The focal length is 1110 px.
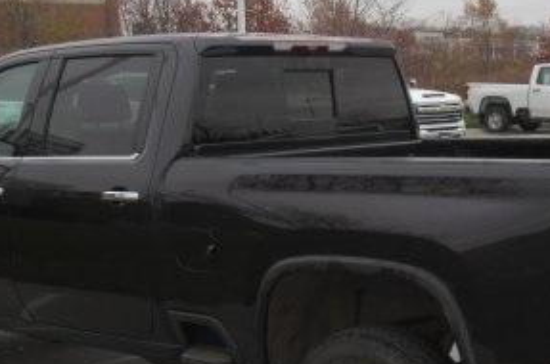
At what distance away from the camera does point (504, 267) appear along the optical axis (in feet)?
12.2

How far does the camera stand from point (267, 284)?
174 inches

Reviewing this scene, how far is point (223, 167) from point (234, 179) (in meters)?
0.09

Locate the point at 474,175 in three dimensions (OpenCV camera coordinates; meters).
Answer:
(0.69, -0.02, 3.81)

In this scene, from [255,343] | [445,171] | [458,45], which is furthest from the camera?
[458,45]

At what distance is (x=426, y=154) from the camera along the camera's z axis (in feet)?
19.8

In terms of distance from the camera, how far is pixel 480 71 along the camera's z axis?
42.5 meters

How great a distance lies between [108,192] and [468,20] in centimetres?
4610

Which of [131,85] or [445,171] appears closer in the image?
[445,171]

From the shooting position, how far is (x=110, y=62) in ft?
17.5

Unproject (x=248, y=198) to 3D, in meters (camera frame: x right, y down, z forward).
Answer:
(-0.11, 0.07, 4.52)

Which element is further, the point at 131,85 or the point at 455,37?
the point at 455,37

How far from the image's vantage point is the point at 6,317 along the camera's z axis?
582cm

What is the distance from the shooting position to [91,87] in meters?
5.38

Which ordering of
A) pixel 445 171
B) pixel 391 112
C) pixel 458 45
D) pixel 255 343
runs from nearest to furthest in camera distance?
pixel 445 171 → pixel 255 343 → pixel 391 112 → pixel 458 45

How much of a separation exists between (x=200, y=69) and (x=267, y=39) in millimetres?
444

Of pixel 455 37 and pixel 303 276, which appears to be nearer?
pixel 303 276

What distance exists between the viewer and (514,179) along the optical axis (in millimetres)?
3695

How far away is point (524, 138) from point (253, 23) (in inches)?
1206

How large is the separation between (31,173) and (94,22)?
3669 cm

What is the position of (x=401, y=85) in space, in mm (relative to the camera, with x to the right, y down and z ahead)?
(680, -519, 5967)

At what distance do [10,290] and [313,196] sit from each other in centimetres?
214

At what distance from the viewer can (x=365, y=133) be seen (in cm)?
571
